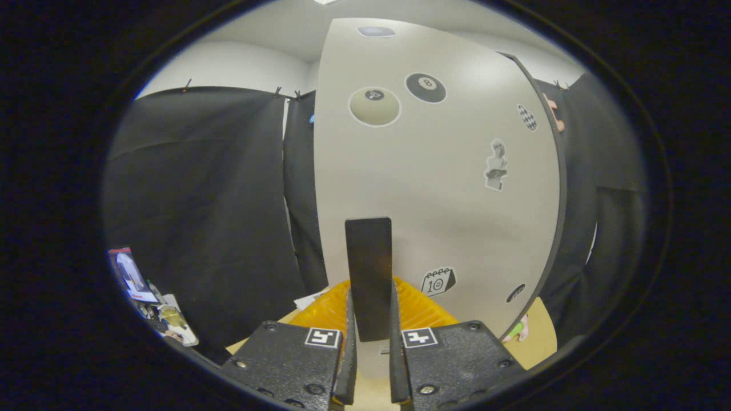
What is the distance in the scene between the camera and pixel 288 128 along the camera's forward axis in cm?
111.0

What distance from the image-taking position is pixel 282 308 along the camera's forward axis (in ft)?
3.623

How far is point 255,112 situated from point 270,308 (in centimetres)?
157.4

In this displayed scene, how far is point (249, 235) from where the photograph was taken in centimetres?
97.0

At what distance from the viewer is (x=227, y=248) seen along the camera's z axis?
2.791 ft

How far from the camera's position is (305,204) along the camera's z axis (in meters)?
1.127

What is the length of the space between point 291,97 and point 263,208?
98.0cm

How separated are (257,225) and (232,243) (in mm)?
218

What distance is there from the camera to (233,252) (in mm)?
881

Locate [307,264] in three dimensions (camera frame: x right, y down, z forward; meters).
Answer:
(-0.453, 0.411, 1.216)

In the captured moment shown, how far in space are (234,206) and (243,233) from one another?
0.191m

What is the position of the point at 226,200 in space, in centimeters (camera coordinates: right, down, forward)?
(-85.4, -8.3, 85.3)

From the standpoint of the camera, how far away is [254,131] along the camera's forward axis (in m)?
0.939

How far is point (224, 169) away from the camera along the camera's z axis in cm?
82.6

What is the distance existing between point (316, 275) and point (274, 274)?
0.993ft

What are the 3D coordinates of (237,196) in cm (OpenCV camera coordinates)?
(-80.5, -11.6, 91.1)

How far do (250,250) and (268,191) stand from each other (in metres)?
0.452

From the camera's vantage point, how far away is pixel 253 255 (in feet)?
3.233
